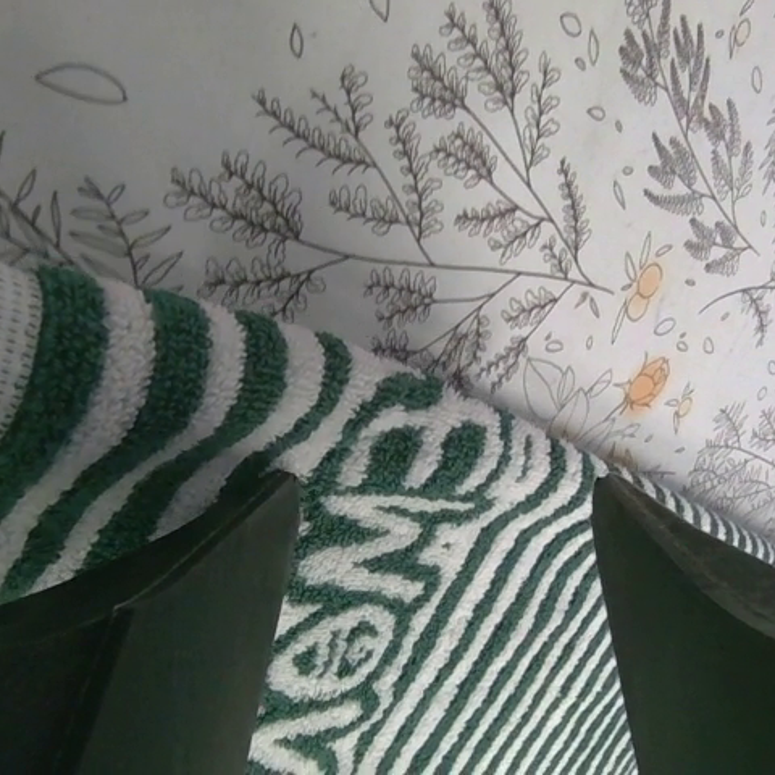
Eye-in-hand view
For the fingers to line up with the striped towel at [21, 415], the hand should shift 0.05 meters to the left.
